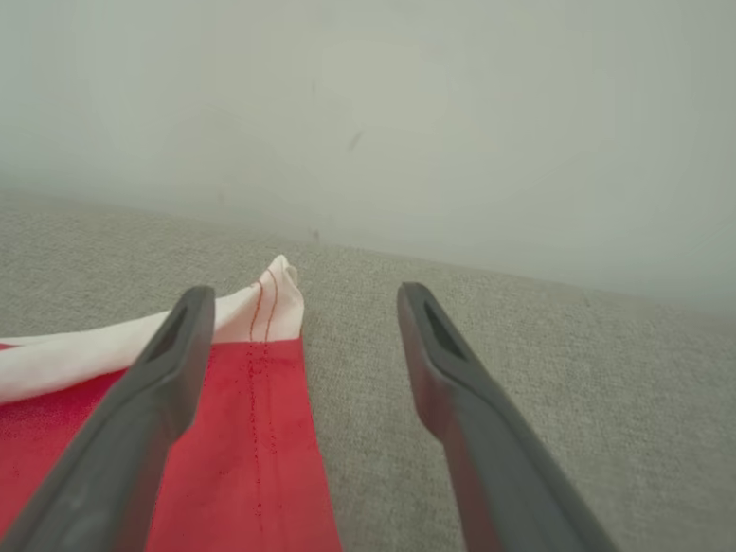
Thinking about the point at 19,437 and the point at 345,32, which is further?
the point at 345,32

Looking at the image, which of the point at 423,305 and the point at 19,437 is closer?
the point at 423,305

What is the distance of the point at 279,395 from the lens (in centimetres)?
15.1

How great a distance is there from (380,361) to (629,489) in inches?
3.28

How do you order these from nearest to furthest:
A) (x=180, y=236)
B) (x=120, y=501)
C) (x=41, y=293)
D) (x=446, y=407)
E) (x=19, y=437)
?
1. (x=120, y=501)
2. (x=446, y=407)
3. (x=19, y=437)
4. (x=41, y=293)
5. (x=180, y=236)

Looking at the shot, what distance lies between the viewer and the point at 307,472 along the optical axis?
0.13 m

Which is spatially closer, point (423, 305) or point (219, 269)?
point (423, 305)

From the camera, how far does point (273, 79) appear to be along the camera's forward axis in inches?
13.71

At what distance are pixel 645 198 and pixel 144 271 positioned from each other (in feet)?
1.10

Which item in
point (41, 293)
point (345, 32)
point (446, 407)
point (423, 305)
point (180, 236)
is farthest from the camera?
point (345, 32)

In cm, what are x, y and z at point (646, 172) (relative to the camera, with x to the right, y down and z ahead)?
(19.2, -7.1, 33.5)

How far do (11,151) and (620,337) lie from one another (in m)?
0.54

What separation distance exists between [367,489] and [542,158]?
0.29 meters

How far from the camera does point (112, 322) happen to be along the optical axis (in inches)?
6.50

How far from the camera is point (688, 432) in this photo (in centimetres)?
15.4

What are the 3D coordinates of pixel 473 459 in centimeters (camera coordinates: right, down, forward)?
(1.6, 2.8, 7.0)

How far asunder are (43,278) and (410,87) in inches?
10.38

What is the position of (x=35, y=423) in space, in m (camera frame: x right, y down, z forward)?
(-0.103, 0.046, 0.131)

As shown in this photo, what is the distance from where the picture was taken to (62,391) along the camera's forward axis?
0.14 m

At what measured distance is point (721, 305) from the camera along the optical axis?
0.37 meters

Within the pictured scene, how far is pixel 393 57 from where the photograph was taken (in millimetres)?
326

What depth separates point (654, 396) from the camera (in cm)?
16.7

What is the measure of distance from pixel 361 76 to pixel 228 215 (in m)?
0.17
